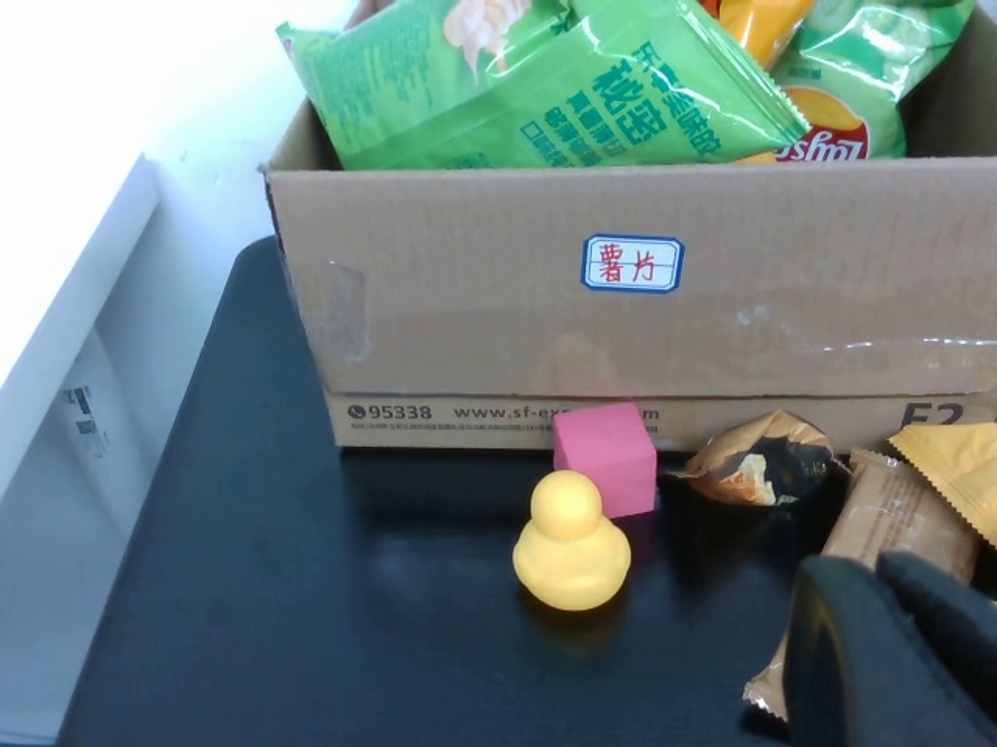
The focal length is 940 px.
the yellow duck real width (m): 0.044
range to the yellow duck (m): 0.364
